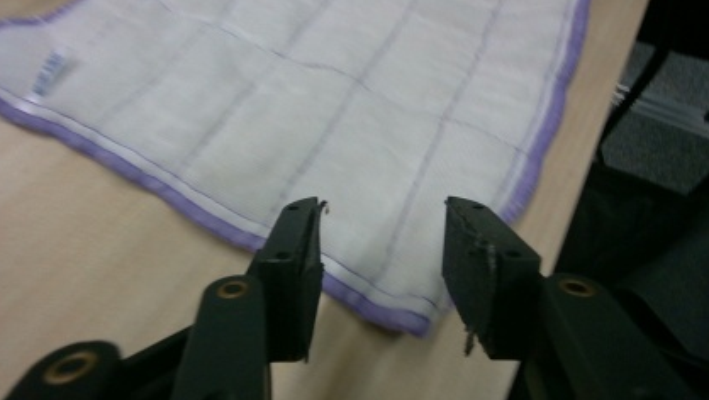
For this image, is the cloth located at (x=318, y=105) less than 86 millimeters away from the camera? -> No.
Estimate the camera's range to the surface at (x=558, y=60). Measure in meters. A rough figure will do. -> About 0.19 meters.
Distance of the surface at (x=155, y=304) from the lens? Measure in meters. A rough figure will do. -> About 0.12 meters.
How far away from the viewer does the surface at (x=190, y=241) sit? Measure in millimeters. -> About 130 millimeters.
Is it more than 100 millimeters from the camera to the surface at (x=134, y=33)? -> Yes.
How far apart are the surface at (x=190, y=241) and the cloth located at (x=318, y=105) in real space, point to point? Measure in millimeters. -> About 79 millimeters.
